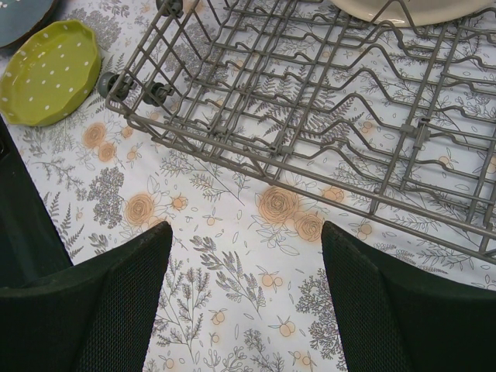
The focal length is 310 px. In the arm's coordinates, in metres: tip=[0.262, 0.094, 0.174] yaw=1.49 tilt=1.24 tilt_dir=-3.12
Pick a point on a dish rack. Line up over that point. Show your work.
Dish rack: pixel (281, 92)
Spot straight below the gripper: (295, 264)
Gap right in the picture ≈ -0.005 m
Gap up in the picture ≈ 0.196 m
Picture right, in the arm's axes = (cos(yaw), sin(yaw)) = (cos(1.49), sin(1.49)) = (0.081, 0.997)
Picture up, in the arm's axes = (-sin(yaw), cos(yaw)) = (-0.997, 0.081)
Move = gap right × picture right + gap up × picture up = -0.005 × (0.081, 0.997) + 0.196 × (-0.997, 0.081) = (-0.196, 0.011) m
Target = tip + move = (0.262, 0.094) + (-0.196, 0.011) = (0.066, 0.105) m
Distance to move = √((-0.196)² + 0.011²) = 0.196 m
Already lined up (within 0.02 m)? 0.196 ≥ 0.02, so no
